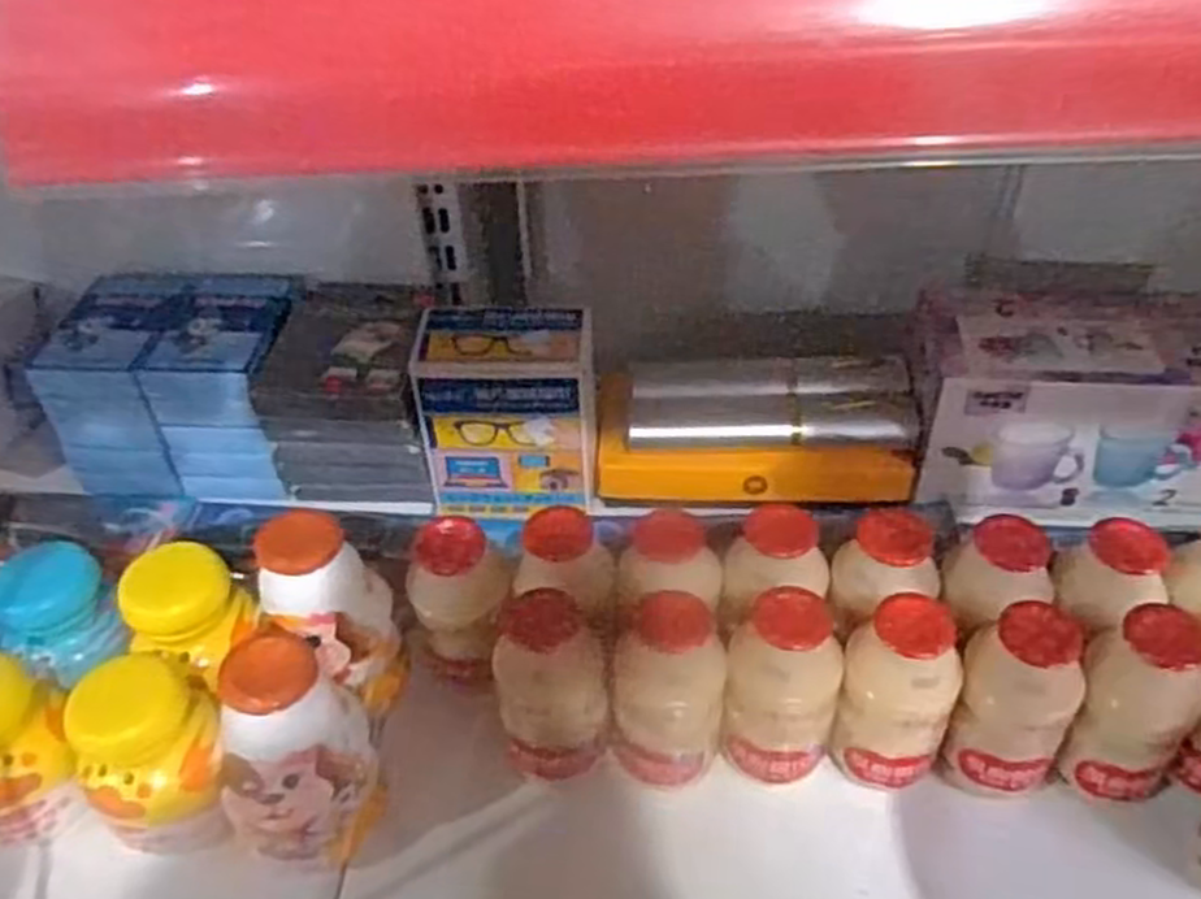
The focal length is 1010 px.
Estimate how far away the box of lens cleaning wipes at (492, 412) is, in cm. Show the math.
Endpoints: (502, 306), (502, 516)
Real size ≈ 10.9 cm
Apparent size = 516 − 306 = 210 px
Depth = focal length × real size / apparent size = 1010 × 10.9 / 210 = 52.4 cm
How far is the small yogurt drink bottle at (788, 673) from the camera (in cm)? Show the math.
Endpoints: (791, 586), (775, 784)
Real size ≈ 8.1 cm
Apparent size = √((791 − 775)² + (784 − 586)²) = 199 px
Depth = focal length × real size / apparent size = 1010 × 8.1 / 199 = 41.1 cm
